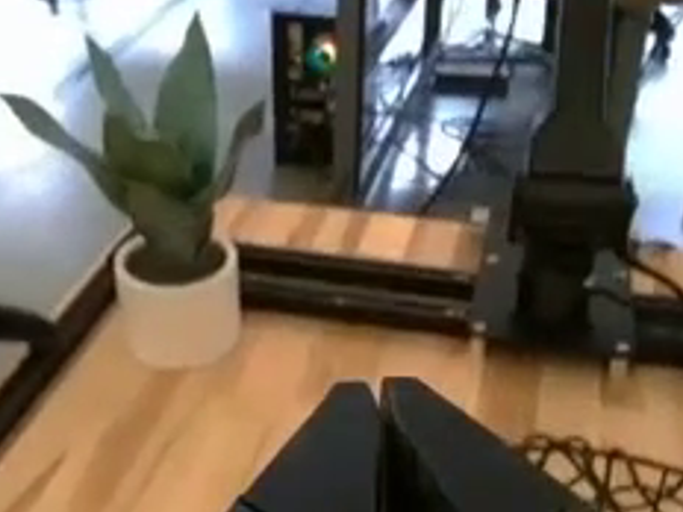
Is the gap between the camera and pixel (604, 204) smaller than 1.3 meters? yep
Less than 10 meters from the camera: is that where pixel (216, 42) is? yep
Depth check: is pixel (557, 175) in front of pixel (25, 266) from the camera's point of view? yep
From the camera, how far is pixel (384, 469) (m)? around 0.08 meters
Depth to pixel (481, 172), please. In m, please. around 2.70 meters
